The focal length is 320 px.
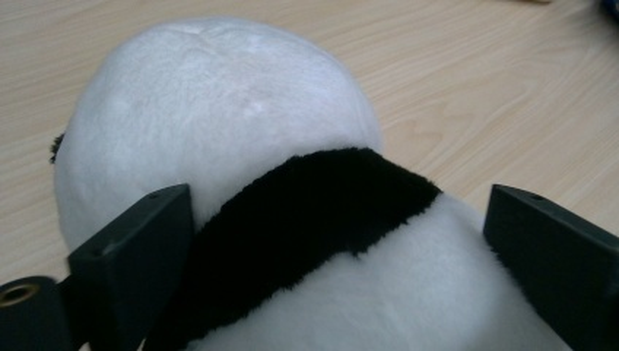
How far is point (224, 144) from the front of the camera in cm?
8.2

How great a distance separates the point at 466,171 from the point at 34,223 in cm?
28.7

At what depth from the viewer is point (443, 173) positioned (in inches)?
9.28

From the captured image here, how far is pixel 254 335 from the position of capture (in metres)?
0.070

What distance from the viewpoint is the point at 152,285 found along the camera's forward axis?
0.225 feet

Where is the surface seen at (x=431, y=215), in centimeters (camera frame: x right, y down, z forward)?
(3.3, 1.1, 8.6)

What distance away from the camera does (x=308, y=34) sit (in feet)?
0.966

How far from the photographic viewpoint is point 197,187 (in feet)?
0.268

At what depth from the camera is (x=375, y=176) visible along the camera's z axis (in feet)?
0.283

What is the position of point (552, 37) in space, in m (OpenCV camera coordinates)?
(0.262, -0.149, 0.339)

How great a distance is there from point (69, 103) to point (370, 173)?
244 millimetres

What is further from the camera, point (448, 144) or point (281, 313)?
point (448, 144)

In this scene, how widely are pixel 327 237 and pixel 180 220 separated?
0.037m

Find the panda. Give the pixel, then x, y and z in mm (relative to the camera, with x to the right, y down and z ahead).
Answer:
[219,110], at (-26, -19, 92)

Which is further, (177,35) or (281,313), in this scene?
(177,35)

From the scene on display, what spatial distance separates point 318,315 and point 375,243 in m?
0.022

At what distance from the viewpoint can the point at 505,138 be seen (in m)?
0.260

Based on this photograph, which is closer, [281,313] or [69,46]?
[281,313]
